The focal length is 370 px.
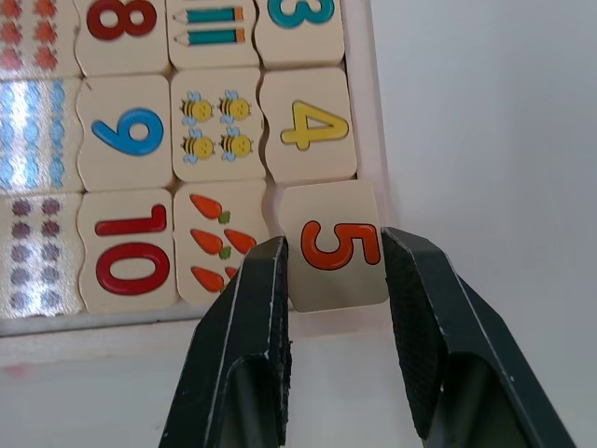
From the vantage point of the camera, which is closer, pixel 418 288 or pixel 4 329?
pixel 418 288

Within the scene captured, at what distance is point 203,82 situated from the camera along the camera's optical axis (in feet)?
0.361

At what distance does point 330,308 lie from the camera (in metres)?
0.102

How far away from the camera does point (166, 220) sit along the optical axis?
0.107 meters

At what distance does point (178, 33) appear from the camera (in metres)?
0.111

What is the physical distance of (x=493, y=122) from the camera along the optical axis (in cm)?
11.5

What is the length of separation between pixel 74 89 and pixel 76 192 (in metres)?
0.032

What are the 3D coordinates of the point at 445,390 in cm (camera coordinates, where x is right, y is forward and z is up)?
(2.6, 6.3, -2.9)

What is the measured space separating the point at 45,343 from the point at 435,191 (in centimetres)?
12.6

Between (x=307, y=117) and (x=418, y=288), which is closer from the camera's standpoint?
(x=418, y=288)

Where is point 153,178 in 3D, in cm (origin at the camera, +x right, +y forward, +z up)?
(-4.3, 10.8, 1.3)

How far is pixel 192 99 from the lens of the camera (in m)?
0.110

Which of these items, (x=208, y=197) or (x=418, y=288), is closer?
(x=418, y=288)

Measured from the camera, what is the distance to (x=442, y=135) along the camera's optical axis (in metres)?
0.114

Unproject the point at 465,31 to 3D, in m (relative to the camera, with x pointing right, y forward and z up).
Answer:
(0.055, 0.117, 0.063)

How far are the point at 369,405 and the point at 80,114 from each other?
123 mm

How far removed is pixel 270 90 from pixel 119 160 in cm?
5.0

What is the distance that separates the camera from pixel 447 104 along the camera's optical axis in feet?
0.376

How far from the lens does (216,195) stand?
10.8 centimetres

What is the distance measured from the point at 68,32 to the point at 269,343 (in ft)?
0.376

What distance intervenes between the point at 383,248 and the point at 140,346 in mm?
76
